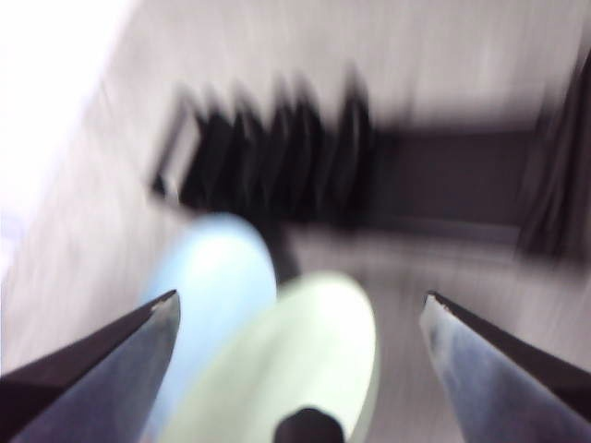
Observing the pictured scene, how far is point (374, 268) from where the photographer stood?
36.4 centimetres

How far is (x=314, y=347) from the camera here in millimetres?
288

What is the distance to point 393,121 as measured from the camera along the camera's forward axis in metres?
0.41

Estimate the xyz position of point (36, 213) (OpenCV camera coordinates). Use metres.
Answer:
(-0.514, -0.013, 0.807)

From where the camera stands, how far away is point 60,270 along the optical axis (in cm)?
67.0

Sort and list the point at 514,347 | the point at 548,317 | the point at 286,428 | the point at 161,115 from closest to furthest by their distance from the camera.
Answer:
1. the point at 514,347
2. the point at 286,428
3. the point at 548,317
4. the point at 161,115

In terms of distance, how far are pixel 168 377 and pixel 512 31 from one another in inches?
18.85

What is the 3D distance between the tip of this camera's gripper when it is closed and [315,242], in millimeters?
276

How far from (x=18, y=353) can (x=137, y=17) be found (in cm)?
68.4

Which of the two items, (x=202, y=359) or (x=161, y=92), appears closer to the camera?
(x=202, y=359)

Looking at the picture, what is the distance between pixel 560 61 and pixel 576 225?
0.609 ft

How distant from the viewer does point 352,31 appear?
49.7 cm

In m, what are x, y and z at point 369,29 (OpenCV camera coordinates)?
(0.077, -0.220, 0.482)

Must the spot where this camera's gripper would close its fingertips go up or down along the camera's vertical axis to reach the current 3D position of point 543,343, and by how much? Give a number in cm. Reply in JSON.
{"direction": "down", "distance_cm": 5.6}

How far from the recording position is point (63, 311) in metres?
0.62

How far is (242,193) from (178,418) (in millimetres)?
217

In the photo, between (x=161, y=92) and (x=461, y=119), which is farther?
(x=161, y=92)

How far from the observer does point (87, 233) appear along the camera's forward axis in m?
0.67

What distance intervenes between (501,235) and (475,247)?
0.02 meters

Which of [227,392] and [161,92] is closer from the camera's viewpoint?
[227,392]

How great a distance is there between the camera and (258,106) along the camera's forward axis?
549mm

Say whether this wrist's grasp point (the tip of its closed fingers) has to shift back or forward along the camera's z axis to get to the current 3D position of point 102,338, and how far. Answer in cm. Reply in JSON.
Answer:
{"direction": "back", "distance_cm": 3.9}

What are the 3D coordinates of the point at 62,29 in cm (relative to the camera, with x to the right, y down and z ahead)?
(-45.9, -36.4, 79.6)

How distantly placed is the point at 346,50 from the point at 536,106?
9.21 inches

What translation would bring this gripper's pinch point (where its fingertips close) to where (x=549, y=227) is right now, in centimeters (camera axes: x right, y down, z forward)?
(14.8, -2.1, 11.7)

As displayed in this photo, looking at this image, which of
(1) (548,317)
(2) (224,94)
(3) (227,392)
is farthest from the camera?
(2) (224,94)

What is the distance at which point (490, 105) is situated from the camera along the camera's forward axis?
0.36m
